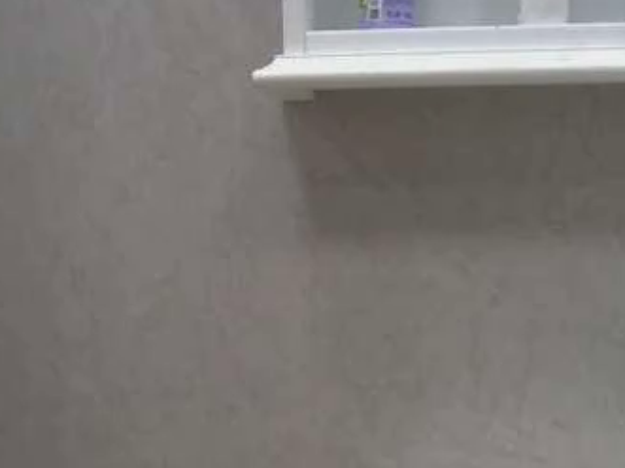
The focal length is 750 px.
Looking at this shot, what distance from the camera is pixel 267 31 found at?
27.20 inches

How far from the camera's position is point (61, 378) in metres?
0.749

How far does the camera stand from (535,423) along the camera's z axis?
0.691 metres

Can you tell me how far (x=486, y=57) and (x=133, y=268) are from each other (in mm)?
382

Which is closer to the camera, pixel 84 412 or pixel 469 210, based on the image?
pixel 469 210

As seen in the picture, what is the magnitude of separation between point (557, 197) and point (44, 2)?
19.62 inches

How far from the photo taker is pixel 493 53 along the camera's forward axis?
22.34 inches

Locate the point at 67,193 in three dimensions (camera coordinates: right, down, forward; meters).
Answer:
(-0.234, -0.037, 0.729)

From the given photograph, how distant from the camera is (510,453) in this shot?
696 millimetres

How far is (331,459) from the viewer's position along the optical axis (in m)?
0.720

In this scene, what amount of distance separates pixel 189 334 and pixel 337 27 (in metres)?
0.316

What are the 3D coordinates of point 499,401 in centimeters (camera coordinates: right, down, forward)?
(17.9, 16.0, 69.3)

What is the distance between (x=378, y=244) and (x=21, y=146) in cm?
35.2

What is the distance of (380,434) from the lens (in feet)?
2.334

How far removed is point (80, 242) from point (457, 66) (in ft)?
1.304

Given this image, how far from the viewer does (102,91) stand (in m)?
0.715

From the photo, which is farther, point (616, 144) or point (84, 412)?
point (84, 412)

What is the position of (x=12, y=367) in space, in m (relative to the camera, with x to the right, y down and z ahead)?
(-0.305, 0.136, 0.754)

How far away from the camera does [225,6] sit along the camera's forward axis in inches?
27.31

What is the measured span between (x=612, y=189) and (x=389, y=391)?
275 millimetres
